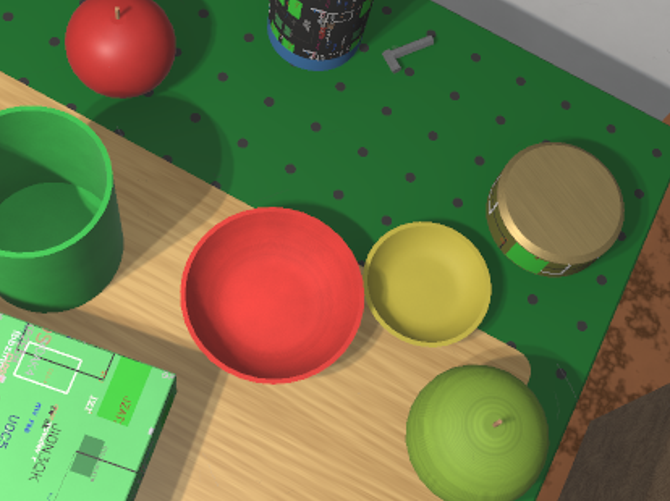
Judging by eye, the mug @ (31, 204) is 64 centimetres from the camera.
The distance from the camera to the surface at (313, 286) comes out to 65 centimetres.
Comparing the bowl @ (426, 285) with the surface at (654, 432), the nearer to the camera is the bowl @ (426, 285).
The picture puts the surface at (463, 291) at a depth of 66 centimetres.
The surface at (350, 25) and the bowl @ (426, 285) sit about 17 centimetres from each other.
